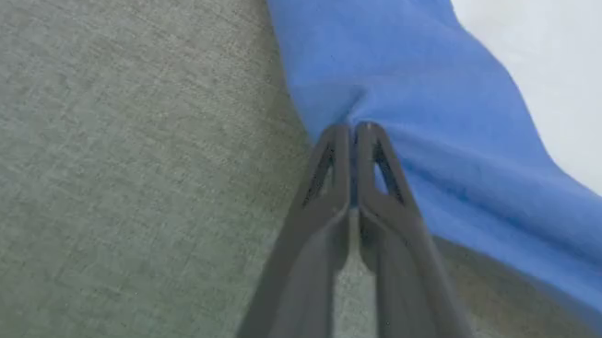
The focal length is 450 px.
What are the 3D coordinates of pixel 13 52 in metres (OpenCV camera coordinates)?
(-0.078, -0.032, 0.123)

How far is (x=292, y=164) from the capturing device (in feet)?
0.480

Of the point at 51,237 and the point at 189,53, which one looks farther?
the point at 189,53

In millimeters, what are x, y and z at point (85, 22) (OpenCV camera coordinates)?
(-63, -43, 132)

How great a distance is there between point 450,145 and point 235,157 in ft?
0.227

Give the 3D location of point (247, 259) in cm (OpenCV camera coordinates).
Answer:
(-1.5, 2.5, 13.5)

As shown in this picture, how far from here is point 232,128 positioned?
141 mm

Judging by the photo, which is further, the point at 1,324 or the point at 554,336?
the point at 554,336

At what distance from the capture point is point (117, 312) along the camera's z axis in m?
0.121

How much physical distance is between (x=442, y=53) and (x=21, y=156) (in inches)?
5.48

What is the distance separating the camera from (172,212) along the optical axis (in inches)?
5.13

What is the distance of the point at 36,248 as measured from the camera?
0.117 metres

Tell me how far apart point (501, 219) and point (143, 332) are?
11.6 centimetres

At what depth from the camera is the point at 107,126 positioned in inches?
5.05

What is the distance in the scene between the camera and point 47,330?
116mm

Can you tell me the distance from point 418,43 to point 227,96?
74mm

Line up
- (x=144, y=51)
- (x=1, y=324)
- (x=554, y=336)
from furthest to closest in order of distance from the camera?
(x=554, y=336)
(x=144, y=51)
(x=1, y=324)

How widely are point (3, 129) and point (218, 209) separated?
0.192 ft

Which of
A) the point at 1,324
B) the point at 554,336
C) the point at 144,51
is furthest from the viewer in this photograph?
the point at 554,336

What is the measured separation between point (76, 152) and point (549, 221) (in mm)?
153

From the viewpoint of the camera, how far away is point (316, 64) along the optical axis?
6.00 inches

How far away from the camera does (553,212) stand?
0.157 metres

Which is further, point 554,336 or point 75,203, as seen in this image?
point 554,336
